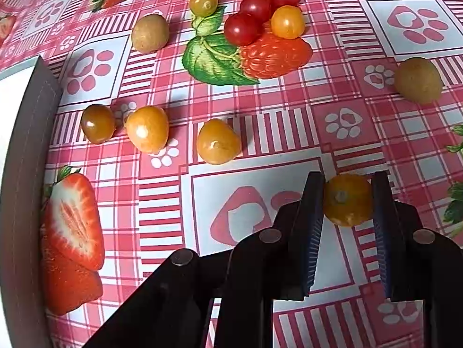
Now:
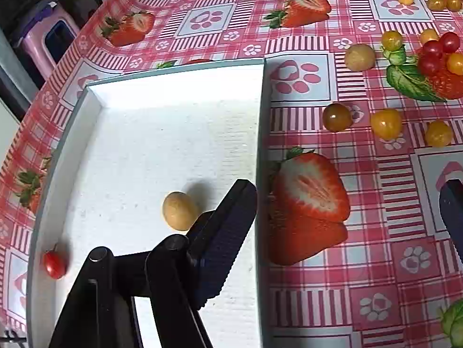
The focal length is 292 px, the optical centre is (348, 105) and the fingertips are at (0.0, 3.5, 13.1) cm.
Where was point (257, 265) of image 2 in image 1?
[11, 318]
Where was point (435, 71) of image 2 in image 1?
[251, 37]
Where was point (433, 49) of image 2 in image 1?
[255, 6]
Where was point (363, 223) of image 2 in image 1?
[116, 277]
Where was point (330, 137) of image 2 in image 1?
[97, 151]
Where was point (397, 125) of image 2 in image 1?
[155, 131]
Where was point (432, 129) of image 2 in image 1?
[204, 133]
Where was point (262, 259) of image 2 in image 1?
[32, 306]
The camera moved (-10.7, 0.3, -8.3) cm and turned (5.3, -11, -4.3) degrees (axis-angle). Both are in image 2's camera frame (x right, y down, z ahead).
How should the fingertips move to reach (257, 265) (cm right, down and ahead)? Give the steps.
In image 1: (11, 318)
Lens distortion: too large to triangulate
Depth ≈ 13.4 cm
Right of the camera ≈ -4.8 cm
Down from the camera ≈ 8.5 cm
Offset = (right, down, depth) - fingertips = (-4.8, 8.5, 13.4) - (0.0, 3.5, 13.1) = (-4.8, 5.0, 0.3) cm
Between the fingers? no
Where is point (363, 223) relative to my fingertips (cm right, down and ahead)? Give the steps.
In image 1: (116, 277)
Lens distortion: too large to triangulate
Depth ≈ 18.2 cm
Right of the camera ≈ 1.0 cm
Down from the camera ≈ 7.8 cm
Offset = (right, down, depth) - fingertips = (1.0, 7.8, 18.2) - (0.0, 3.5, 13.1) = (1.0, 4.3, 5.1) cm
Between the fingers? no
